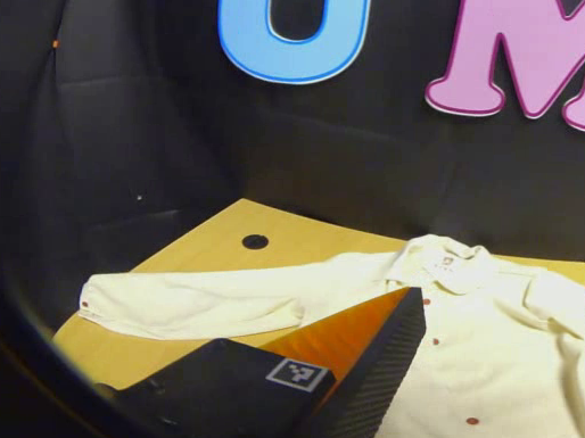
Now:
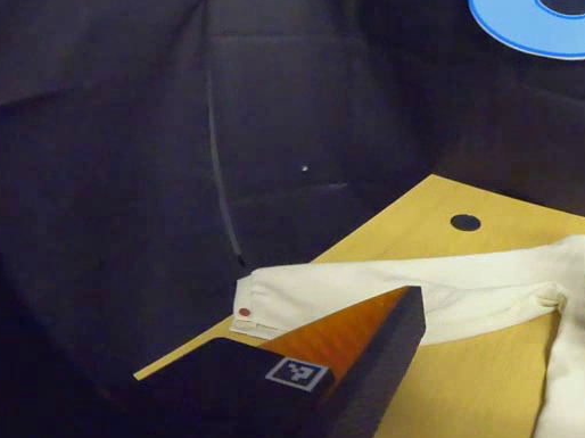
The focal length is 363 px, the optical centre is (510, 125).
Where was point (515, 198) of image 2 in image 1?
[311, 218]
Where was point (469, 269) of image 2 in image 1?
[245, 281]
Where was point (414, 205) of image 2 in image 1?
[215, 227]
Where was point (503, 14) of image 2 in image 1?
[246, 46]
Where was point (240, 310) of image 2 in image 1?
[82, 303]
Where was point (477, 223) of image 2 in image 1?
[265, 242]
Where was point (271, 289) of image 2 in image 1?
[99, 290]
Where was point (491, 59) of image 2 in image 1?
[246, 89]
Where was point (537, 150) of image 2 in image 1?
[302, 172]
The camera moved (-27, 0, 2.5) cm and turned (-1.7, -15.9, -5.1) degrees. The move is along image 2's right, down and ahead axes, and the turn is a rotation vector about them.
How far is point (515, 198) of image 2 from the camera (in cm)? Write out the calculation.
Same point in image 1: (311, 218)
Lens distortion: too large to triangulate
Depth by eye ≈ 73.0 cm
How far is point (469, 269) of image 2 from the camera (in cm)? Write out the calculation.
Same point in image 1: (245, 281)
Lens distortion: too large to triangulate
Depth by eye ≈ 48.3 cm
